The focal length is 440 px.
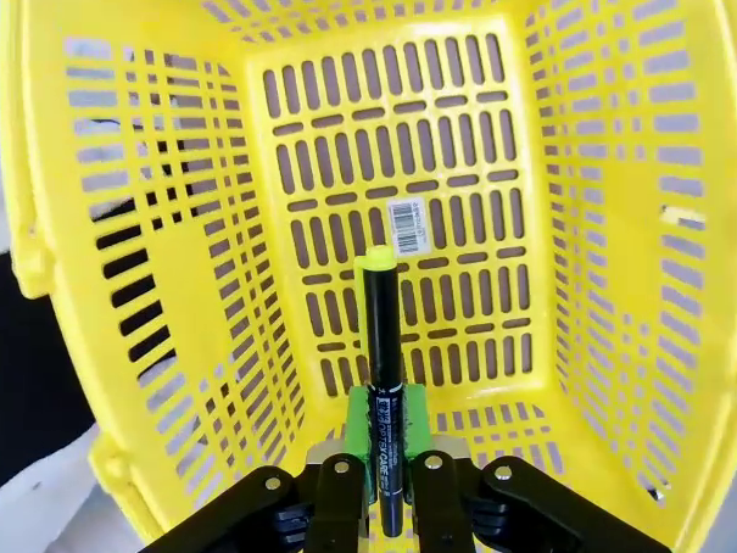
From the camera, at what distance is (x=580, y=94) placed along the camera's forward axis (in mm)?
197

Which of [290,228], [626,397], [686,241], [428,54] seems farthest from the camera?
[290,228]

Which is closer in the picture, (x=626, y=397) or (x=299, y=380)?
(x=626, y=397)

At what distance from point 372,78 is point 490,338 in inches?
7.91

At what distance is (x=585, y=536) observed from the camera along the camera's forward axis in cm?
7.2

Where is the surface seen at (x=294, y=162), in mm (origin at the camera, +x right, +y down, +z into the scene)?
(-50, -77, 290)

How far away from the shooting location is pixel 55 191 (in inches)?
4.99

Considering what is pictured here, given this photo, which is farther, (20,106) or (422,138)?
(422,138)

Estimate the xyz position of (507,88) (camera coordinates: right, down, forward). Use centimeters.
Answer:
(9.2, -12.5, 26.4)

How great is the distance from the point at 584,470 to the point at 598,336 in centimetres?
8.6

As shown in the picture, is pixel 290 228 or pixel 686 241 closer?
pixel 686 241

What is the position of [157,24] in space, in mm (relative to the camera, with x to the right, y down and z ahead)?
(-102, -122, 172)

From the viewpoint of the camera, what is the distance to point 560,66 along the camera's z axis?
209 mm

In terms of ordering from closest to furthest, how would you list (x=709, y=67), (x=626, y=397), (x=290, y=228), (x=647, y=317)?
(x=709, y=67) < (x=647, y=317) < (x=626, y=397) < (x=290, y=228)

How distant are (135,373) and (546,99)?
26.3 centimetres

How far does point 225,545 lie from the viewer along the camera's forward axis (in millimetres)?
78

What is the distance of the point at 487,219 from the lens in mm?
288

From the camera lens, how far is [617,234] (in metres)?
0.193

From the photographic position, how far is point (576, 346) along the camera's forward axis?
0.262 meters

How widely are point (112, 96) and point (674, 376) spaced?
271 millimetres

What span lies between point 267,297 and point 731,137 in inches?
10.51

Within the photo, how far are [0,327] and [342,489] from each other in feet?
0.750

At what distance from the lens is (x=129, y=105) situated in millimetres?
166
